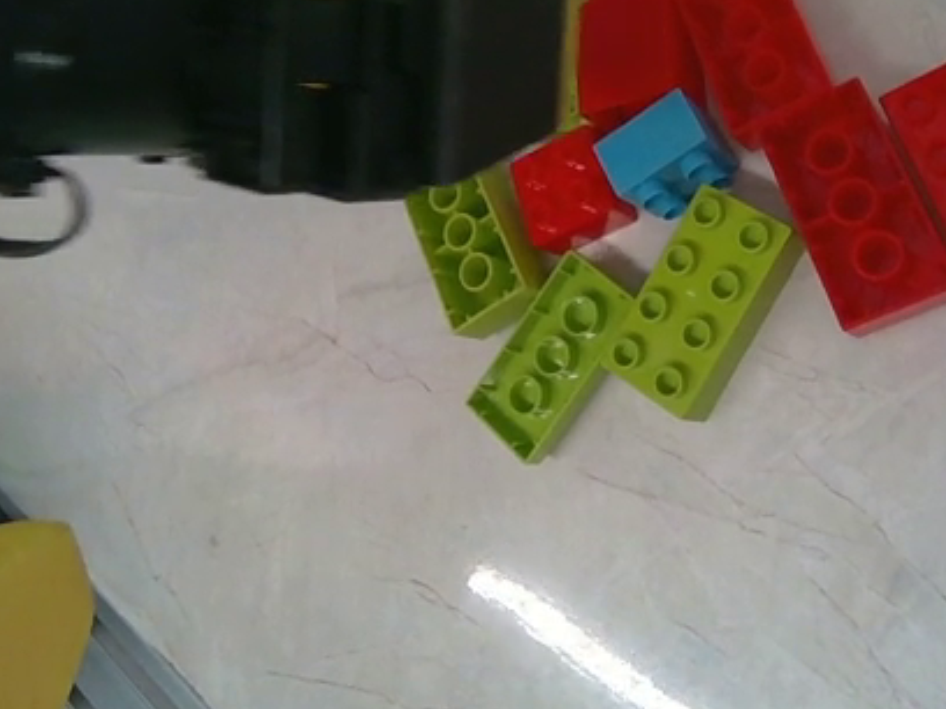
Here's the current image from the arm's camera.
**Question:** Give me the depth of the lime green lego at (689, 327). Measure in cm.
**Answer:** Approx. 26.4 cm.

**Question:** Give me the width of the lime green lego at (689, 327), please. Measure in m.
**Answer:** Approx. 0.034 m.

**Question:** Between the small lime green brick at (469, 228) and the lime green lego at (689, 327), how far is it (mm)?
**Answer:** Approx. 92 mm.

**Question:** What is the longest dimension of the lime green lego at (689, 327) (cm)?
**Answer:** Approx. 6.1 cm.

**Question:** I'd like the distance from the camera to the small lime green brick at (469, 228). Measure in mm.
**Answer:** Approx. 320 mm.

